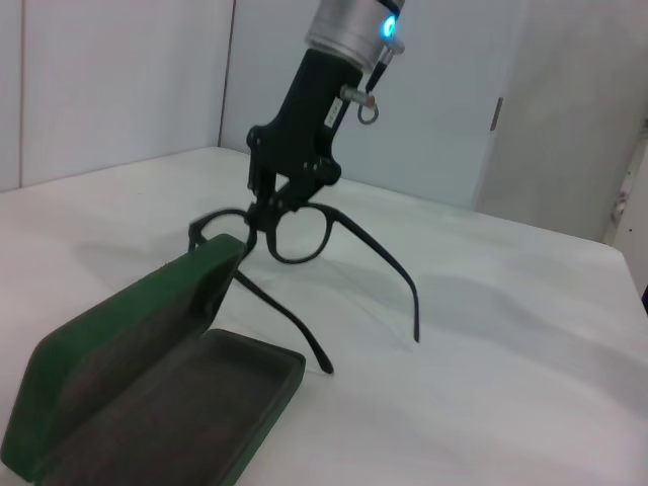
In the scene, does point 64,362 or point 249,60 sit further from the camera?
point 249,60

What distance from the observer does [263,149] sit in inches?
17.18

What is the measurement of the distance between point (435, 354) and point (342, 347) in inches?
2.68

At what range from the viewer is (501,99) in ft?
2.667

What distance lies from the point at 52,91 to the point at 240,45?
0.366m

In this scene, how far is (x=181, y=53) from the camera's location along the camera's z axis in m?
0.783

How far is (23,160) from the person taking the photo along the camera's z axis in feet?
1.907

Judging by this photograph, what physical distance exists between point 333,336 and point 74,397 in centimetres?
21.8

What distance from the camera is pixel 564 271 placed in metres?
0.662

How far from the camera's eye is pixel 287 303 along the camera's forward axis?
0.473 m

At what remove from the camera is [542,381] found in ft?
1.404

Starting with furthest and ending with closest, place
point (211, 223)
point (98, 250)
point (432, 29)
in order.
point (432, 29) > point (211, 223) > point (98, 250)

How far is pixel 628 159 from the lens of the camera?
1797 mm

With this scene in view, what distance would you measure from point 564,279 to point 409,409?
0.341m

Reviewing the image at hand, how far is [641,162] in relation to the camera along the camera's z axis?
5.867ft

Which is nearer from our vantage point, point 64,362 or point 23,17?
point 64,362

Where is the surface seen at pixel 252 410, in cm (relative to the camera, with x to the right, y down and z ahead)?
(-3.3, 8.4, 31.3)

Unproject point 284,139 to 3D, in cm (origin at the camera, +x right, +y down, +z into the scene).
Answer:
(-2.3, -7.5, 43.2)

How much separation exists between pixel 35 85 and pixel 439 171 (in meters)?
0.516

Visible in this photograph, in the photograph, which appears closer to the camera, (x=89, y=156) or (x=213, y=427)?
(x=213, y=427)

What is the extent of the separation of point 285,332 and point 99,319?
0.200m

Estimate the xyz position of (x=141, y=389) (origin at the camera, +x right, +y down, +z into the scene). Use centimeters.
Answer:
(-8.8, 7.2, 30.9)

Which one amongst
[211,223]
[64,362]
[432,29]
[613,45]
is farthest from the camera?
[613,45]
